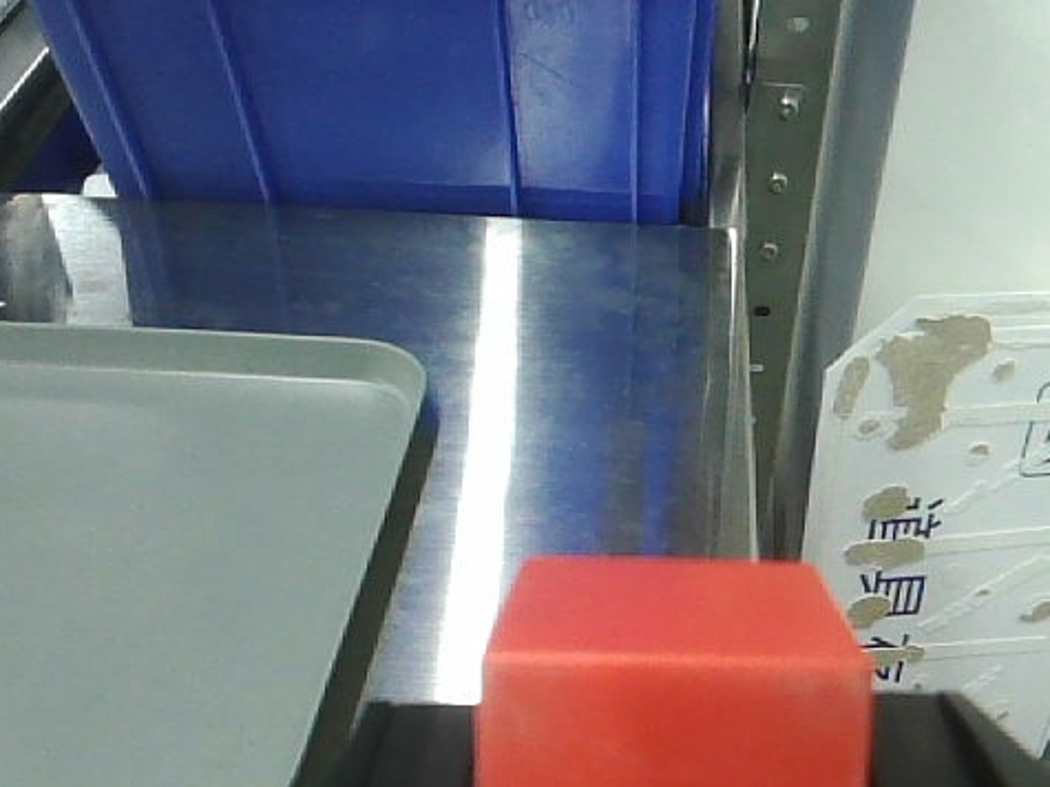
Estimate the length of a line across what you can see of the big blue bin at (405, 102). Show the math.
Actual size: about 31.2 cm
Edges: (78, 102), (706, 102)
Apparent size = 706 - 78 = 628 px
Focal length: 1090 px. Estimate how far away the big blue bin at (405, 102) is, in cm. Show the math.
Distance = focal length * actual size / apparent size = 1090 * 31.2 / 628 = 54.2 cm
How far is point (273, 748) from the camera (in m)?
0.318
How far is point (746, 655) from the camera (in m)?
0.091
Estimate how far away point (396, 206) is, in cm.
58.5
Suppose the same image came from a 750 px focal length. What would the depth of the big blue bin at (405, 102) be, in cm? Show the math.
Distance = focal length * actual size / apparent size = 750 * 31.2 / 628 = 37.3 cm
